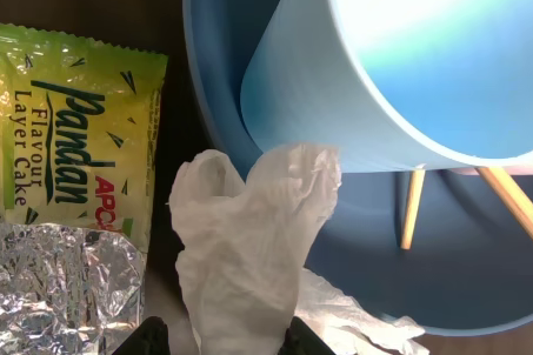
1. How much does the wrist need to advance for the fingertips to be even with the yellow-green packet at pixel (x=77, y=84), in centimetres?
6.3 centimetres
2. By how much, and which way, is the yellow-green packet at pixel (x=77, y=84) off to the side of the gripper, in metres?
0.048 metres left
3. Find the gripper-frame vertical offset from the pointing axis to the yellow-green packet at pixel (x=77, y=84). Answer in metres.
0.051 metres up
